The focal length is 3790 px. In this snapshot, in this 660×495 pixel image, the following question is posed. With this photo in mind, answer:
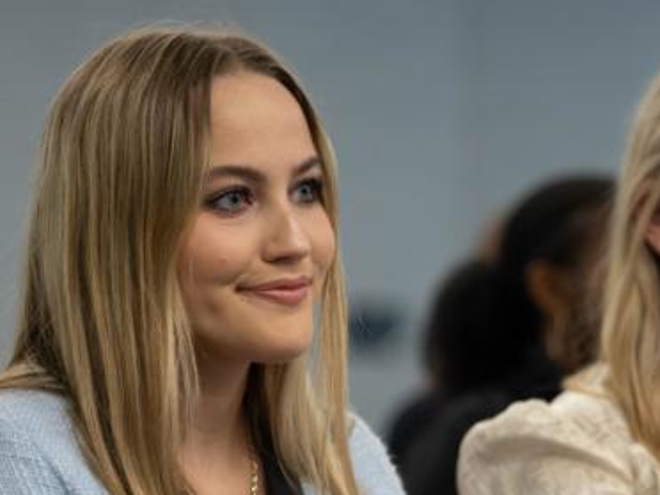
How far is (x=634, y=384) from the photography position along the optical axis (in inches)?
202

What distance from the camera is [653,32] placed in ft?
51.9

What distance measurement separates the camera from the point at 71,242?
403cm

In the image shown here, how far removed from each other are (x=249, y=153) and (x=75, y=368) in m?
0.31

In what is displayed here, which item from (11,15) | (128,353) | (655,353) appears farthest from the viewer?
(11,15)

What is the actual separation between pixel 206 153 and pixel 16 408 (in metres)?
0.34

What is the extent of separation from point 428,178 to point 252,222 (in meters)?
12.1

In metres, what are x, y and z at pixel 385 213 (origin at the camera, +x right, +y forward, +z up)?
(0.24, 15.98, 0.14)

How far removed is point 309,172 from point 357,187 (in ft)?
38.4

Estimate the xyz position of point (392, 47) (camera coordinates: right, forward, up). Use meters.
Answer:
(0.27, 16.13, 0.85)

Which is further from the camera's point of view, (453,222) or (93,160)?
(453,222)

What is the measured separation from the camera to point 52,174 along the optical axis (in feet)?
13.5

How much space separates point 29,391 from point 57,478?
0.19m

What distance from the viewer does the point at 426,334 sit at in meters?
8.94

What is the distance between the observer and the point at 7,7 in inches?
577

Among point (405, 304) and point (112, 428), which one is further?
point (405, 304)

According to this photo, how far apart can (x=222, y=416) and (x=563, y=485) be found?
0.64 meters

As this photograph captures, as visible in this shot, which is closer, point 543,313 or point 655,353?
point 655,353

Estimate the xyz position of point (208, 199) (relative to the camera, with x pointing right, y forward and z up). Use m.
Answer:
(-0.13, 4.07, 0.05)

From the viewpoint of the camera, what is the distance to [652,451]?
195 inches

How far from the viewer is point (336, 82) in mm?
15998

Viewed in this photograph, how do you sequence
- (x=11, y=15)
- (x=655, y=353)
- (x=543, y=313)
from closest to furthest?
(x=655, y=353), (x=543, y=313), (x=11, y=15)

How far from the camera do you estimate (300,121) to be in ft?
14.0
